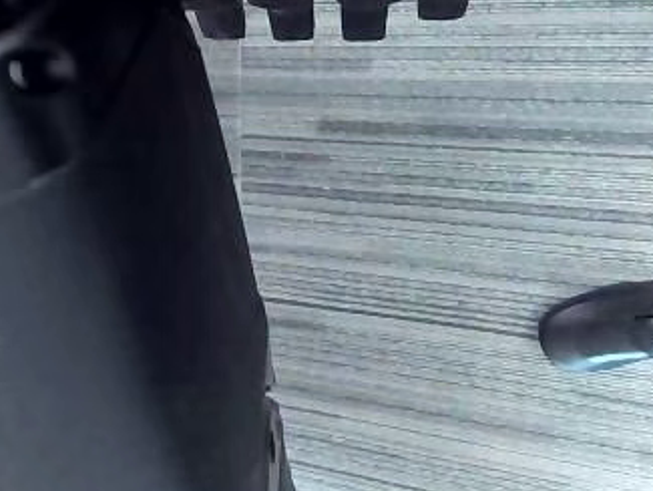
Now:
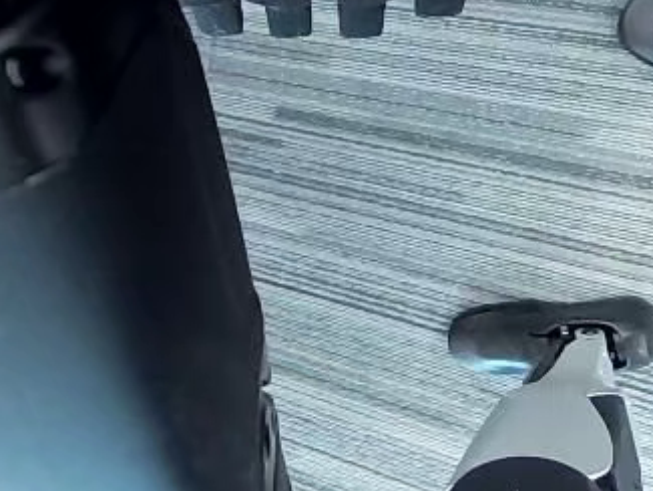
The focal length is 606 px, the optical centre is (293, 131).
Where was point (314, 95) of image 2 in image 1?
[357, 103]
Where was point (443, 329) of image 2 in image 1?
[531, 333]
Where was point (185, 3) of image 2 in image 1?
on the gripper
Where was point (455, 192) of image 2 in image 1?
[523, 182]
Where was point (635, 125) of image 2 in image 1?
out of view
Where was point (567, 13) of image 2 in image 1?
out of view
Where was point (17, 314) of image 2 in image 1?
on the gripper
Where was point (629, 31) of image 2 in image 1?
out of view
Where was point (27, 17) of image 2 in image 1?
on the gripper
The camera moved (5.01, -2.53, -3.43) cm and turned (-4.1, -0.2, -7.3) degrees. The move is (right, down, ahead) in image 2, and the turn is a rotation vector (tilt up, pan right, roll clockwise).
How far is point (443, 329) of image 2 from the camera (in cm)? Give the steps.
In image 1: (531, 333)
Lens distortion: small
Without the rotation = (531, 333) rotated by (4.1, 0.2, 7.3) degrees = (504, 314)
Shift in x = 504 - 443 = 61 px
Pixels from centre = 504 - 293 = 211 px
Depth = (focal length × move right - pixels from centre × move ahead) / shift = (606 × 5.01 - 211 × (-3.43)) / 61 = (3036.06 - (-723.73)) / 61 = 3759.79 / 61 = 61.6 cm
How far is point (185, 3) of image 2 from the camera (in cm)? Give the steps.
In image 1: it moves with the camera, so can't triangulate
Depth by eye ≈ 12.3 cm
